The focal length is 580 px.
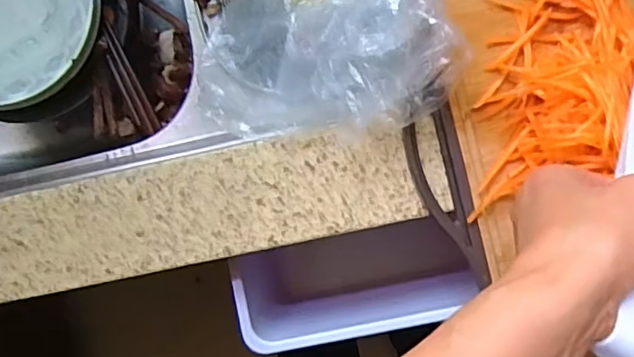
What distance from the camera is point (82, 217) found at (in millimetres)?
469

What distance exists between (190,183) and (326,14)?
0.596 feet

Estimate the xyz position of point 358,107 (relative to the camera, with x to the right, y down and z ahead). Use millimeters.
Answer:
(31, -53, 431)

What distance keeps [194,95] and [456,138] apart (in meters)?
0.22

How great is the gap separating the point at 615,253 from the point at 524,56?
0.678ft

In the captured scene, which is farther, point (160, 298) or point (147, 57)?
point (160, 298)

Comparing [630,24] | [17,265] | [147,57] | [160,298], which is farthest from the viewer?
[160,298]

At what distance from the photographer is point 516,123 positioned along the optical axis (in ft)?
1.44

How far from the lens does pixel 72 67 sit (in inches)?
20.71

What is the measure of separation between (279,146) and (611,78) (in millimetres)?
240

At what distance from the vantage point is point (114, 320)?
114.0 cm

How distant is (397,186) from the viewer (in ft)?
1.53

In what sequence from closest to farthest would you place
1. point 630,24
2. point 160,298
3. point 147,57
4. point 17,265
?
1. point 630,24
2. point 17,265
3. point 147,57
4. point 160,298

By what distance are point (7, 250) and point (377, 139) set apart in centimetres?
32.4

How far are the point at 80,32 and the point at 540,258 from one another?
449 mm

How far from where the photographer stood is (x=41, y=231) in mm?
472

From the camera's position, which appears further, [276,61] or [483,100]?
[276,61]

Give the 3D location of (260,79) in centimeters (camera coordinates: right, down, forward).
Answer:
(-4.9, -8.6, 49.5)

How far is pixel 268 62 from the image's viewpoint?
1.633 ft

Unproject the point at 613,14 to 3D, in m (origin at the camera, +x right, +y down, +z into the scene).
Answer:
(0.210, -0.117, 0.423)

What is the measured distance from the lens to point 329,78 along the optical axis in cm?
43.8

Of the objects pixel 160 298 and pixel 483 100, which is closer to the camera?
pixel 483 100

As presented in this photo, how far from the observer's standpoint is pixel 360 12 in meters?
0.45
